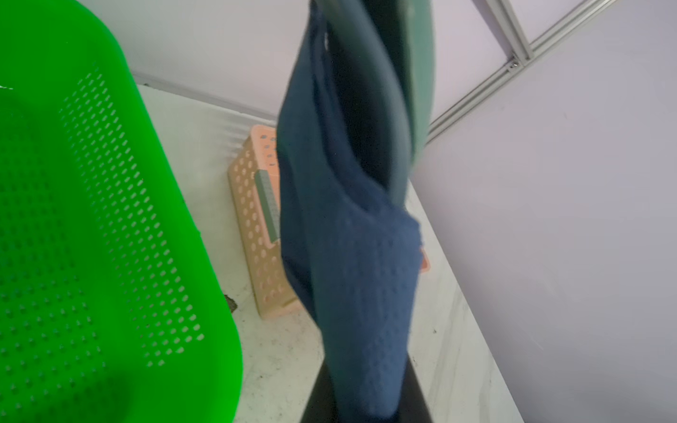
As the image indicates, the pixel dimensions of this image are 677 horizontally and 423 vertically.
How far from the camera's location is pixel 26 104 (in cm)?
31.8

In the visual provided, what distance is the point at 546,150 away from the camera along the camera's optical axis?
2.267 ft

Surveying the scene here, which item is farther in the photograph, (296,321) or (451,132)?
(451,132)

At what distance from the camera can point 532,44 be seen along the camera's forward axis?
673mm

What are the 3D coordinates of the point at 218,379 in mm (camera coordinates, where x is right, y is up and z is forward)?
(-80, -105, 239)

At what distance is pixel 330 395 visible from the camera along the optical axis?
0.221 feet

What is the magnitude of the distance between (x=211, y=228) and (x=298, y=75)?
1.197 feet

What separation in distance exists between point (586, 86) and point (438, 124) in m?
0.34

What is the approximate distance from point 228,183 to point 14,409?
0.26 m

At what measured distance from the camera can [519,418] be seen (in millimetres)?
673

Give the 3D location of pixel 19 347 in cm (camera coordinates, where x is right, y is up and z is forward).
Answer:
(-21.8, -8.6, 25.1)

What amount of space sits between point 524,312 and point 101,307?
79.0cm

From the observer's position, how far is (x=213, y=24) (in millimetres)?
402

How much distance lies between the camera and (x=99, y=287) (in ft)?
0.96

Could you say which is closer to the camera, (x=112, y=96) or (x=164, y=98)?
(x=112, y=96)

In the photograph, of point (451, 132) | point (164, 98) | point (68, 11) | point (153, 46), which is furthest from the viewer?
point (451, 132)

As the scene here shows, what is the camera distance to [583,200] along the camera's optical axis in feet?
2.13

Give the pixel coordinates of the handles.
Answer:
(384,22)
